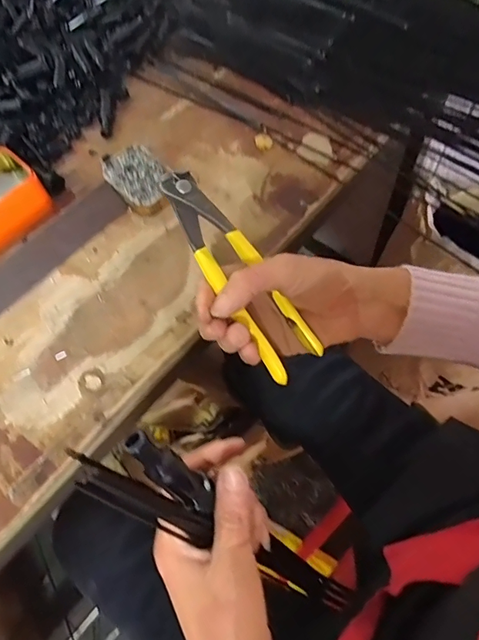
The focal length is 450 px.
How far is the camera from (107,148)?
1.823ft

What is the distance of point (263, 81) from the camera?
572mm

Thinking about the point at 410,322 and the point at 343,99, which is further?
the point at 343,99

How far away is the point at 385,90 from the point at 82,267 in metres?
0.416

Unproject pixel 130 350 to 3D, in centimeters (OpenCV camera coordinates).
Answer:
(-10.7, 3.0, 43.6)

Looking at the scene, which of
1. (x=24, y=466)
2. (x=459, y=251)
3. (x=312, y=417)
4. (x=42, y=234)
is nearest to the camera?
(x=24, y=466)

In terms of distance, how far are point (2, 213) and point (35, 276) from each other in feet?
0.271

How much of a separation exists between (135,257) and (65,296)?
84 millimetres

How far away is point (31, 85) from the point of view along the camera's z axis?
571 mm

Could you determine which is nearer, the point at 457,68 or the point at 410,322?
the point at 410,322

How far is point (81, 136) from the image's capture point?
22.26 inches

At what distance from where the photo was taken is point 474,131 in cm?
51.6

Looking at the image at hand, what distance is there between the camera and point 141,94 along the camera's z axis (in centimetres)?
59.0

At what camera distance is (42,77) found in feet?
1.874

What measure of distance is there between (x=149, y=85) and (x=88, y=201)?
0.668 ft

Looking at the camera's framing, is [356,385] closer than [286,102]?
Yes

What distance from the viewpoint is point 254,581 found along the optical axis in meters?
0.254

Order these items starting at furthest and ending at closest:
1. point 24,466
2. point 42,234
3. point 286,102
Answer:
point 286,102, point 42,234, point 24,466

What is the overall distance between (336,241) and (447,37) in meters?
0.592

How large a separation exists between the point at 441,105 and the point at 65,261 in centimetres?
47.6

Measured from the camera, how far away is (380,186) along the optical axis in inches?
39.68

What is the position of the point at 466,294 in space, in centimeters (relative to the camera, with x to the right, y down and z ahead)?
(16.6, -1.8, 32.5)

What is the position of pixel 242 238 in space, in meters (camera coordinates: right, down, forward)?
(0.002, -0.059, 0.325)
